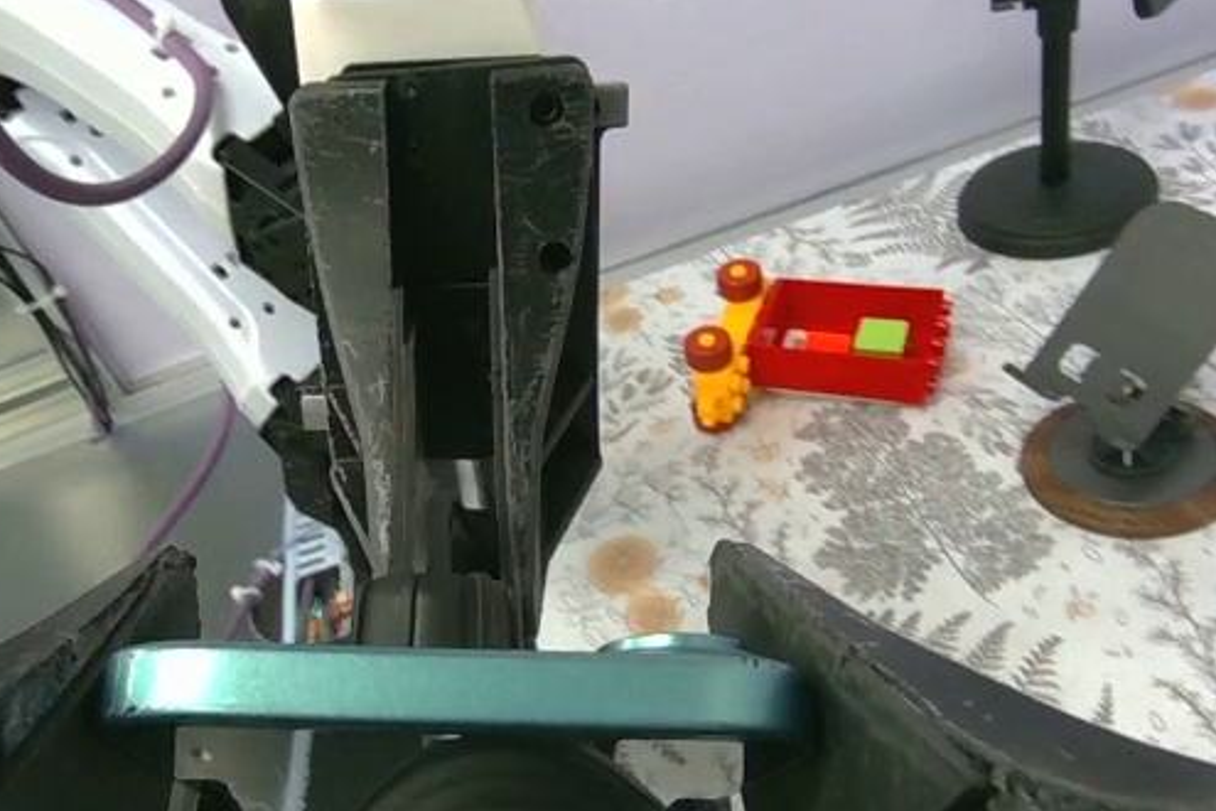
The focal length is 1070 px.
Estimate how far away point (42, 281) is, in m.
0.818
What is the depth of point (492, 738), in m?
0.109
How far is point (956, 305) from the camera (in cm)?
63.3
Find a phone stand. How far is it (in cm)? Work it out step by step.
Pixel: (1192, 281)
Edge pixels: (1112, 533), (1153, 204)
Apparent size = √((1153 - 1112)² + (533 - 204)²) = 332 px
Actual size ≈ 14.8 cm
Depth = focal length × actual size / apparent size = 1070 × 14.8 / 332 = 47.7 cm
